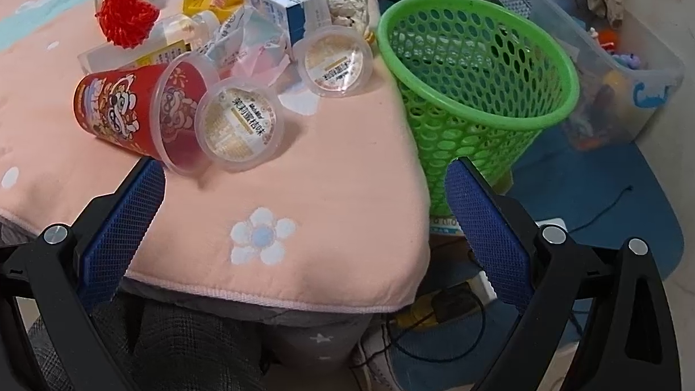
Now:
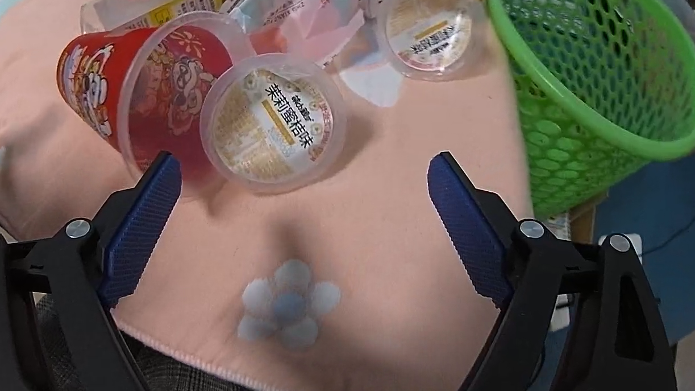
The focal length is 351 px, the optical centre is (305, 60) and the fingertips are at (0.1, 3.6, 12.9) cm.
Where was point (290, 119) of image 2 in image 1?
[249, 118]
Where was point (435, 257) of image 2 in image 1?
[355, 199]
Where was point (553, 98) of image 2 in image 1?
[430, 101]
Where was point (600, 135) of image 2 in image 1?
[471, 120]
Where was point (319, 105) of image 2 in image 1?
[266, 108]
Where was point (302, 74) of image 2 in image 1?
[255, 88]
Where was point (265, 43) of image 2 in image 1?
[225, 77]
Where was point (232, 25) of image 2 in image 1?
[208, 62]
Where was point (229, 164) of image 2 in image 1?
[213, 149]
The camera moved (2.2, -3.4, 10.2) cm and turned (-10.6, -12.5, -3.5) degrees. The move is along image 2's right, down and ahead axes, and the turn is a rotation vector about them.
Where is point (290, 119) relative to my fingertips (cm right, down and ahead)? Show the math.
Same point in image 1: (249, 118)
Lens distortion: small
Corrected for the turn = (249, 118) rotated by (10.6, 12.5, 3.5) degrees = (325, 51)
Disparity in y = 51 - 119 = -68 px
Pixels from centre = 51 - 60 = -9 px
Depth = (focal length · move down - pixels from centre · move ahead) / disparity = (351 · (-3.4) - (-9) · 10.2) / (-68) = (-1193.4 - (-91.8)) / (-68) = -1101.6 / (-68) = 16.2 cm
Right of the camera = (x - centre x) · depth / focal length = (290 - 305) · 16.2 / 351 = -0.7 cm
Down from the camera = (y - centre y) · depth / focal length = (119 - 60) · 16.2 / 351 = 2.7 cm
From the fingertips = (right, down, depth) - fingertips = (-0.7, 2.7, 16.2) - (0.1, 3.6, 12.9) = (-0.8, -0.9, 3.3) cm
Between the fingers? no
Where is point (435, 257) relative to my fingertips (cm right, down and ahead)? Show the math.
Same point in image 1: (355, 199)
Lens distortion: too large to triangulate
Depth by eye ≈ 13.7 cm
Right of the camera ≈ 6.1 cm
Down from the camera ≈ 9.2 cm
From the fingertips = (right, down, depth) - fingertips = (6.1, 9.2, 13.7) - (0.1, 3.6, 12.9) = (6.0, 5.6, 0.8) cm
Between the fingers? no
